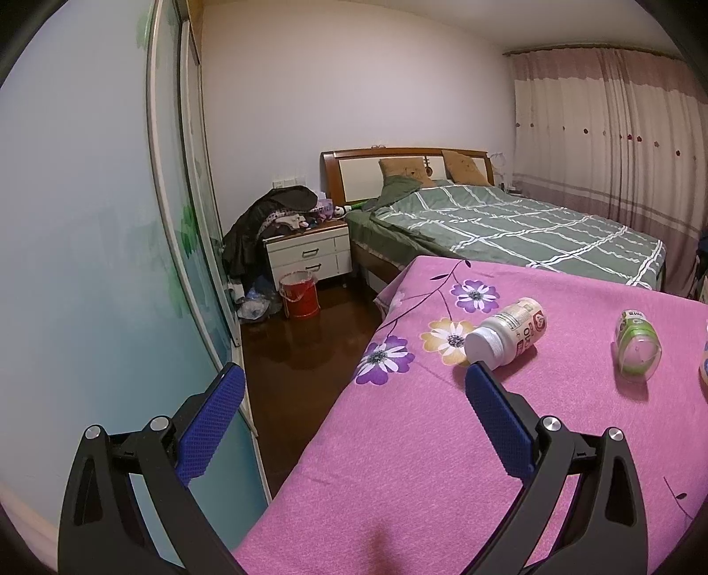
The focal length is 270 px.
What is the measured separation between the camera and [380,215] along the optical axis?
1717 mm

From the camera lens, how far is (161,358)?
14.88 inches

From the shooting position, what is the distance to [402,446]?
168 millimetres

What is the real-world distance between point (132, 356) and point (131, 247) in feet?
0.626

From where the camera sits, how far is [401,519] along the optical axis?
0.117 meters

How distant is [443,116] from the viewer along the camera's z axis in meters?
2.217

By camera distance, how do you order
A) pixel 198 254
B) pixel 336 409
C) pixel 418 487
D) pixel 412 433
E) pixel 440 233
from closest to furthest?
pixel 418 487, pixel 412 433, pixel 336 409, pixel 198 254, pixel 440 233

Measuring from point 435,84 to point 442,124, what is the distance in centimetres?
44.7

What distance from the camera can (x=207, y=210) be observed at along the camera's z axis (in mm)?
1410

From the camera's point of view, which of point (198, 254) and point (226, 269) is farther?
point (226, 269)

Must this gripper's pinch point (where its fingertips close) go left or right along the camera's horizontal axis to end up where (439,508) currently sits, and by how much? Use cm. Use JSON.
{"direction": "right", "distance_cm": 5.4}

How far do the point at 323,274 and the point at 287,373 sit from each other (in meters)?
0.827

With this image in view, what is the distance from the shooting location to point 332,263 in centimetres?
193.4

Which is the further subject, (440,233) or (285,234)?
(285,234)

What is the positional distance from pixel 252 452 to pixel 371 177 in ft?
6.903

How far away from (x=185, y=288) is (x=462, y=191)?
7.087 ft

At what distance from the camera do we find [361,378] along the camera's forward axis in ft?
0.774

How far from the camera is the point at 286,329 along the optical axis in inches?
66.29

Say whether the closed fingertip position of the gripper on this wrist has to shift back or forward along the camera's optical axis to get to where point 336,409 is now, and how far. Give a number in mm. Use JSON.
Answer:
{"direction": "forward", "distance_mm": 77}

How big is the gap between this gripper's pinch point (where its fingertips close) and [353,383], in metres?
0.113

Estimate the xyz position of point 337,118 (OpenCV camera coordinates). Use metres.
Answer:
(-0.110, -1.435, 1.922)

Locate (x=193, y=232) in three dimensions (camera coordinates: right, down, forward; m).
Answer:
(-0.717, -0.269, 1.072)

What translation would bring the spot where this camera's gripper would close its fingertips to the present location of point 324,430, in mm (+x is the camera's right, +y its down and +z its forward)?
(-20, 71, 57)

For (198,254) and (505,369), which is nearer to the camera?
(505,369)

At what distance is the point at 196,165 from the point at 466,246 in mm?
1477

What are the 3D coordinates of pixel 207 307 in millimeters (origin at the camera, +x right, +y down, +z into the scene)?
(-618, 68, 1059)

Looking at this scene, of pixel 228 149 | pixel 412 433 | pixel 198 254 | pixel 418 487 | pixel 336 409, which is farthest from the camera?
pixel 228 149
